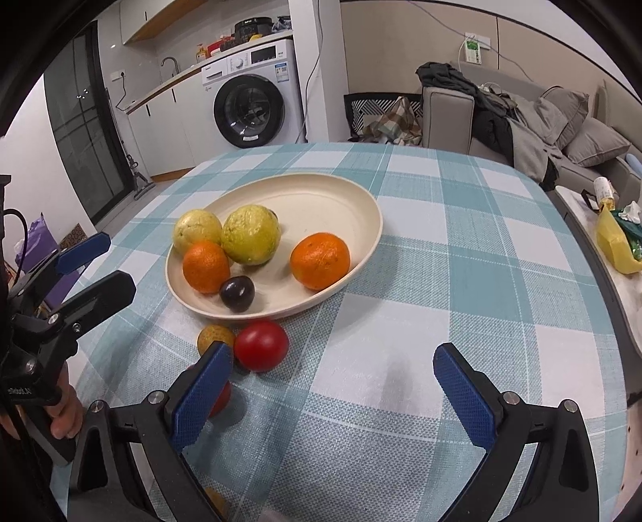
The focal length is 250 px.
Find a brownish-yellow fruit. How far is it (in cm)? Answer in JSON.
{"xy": [215, 332], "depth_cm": 13.8}
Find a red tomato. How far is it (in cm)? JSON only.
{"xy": [261, 345], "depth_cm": 13.1}
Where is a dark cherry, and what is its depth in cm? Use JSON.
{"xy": [237, 290], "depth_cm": 16.5}
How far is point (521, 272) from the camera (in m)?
0.177
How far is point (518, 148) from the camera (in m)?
0.681
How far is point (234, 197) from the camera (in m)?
0.267
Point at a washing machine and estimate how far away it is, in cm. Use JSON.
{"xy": [252, 91], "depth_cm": 114.7}
